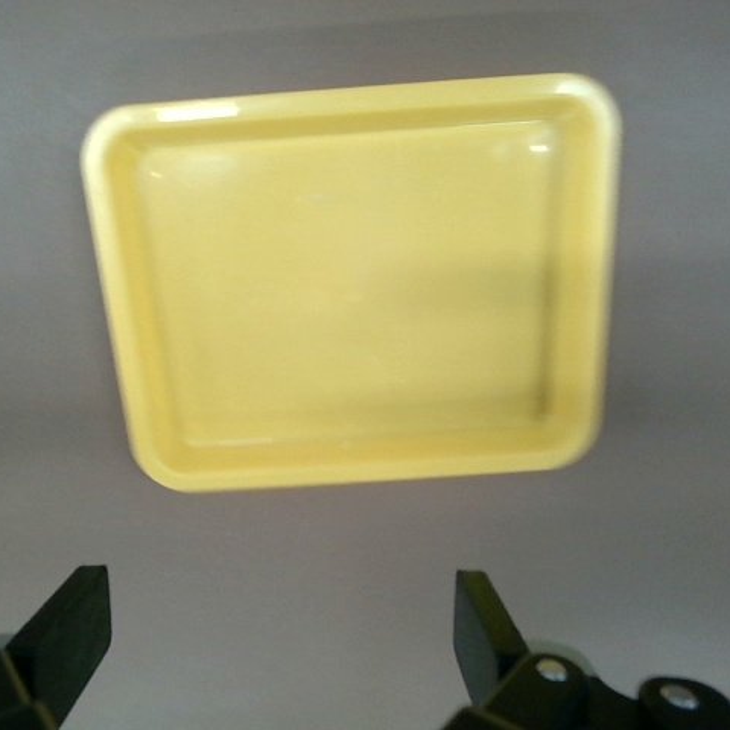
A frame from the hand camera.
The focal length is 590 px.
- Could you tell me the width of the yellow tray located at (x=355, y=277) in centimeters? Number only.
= 33.8
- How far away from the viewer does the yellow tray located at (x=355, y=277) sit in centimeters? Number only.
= 41.9
